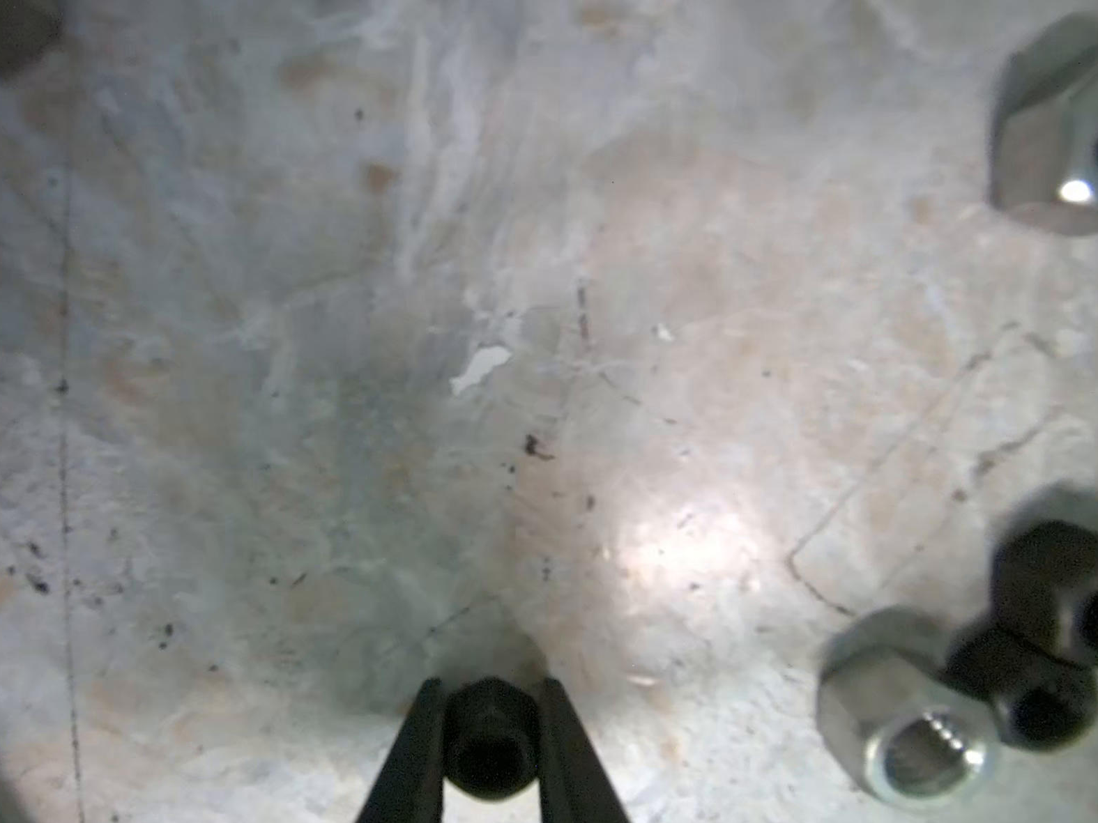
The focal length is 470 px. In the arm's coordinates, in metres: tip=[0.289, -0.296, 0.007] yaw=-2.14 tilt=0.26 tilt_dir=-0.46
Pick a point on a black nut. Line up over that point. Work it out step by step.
Black nut: at (486, 739)
Where the gripper would land: (480, 699)
Error right in the image ≈ 0.001 m
Error up in the image ≈ -0.001 m
Image right, in the arm's axes = (cos(yaw), sin(yaw)) = (cos(-2.14), sin(-2.14)) = (-0.539, -0.842)
Image up, in the arm's axes = (-sin(yaw), cos(yaw)) = (0.842, -0.539)
Move = error right * image right + error up * image up = 0.001 * (-0.539, -0.842) + (-0.001) * (0.842, -0.539) = (-0.001, 0.000) m
Goal = tip + move = (0.289, -0.296) + (-0.001, 0.000) = (0.288, -0.296) m
Length of the move = sqrt((-0.001)^2 + 0.000^2) = 0.001 m
Lined up before moving (within 0.02 m)? 0.001 < 0.02, so yes
